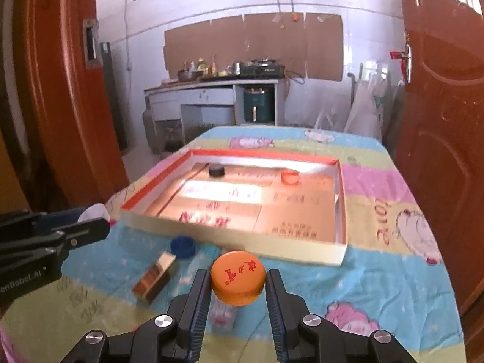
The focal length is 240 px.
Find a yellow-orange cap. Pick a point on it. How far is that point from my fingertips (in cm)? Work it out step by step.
Where the fingertips would meet: at (241, 280), depth ≈ 12.9 cm
Yellow-orange cap: at (236, 274), depth ≈ 12.0 cm
Forward = object depth - fingertip depth = 12.0 - 12.9 = -0.9 cm
Right of the fingertips ≈ -0.3 cm
Down from the fingertips ≈ -0.5 cm
Distance = √(forward² + right² + down²) = √((-0.9)² + (-0.3)² + (-0.5)²) = 1.1 cm
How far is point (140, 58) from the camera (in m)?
2.112
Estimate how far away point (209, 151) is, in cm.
46.5
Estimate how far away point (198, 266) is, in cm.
24.4
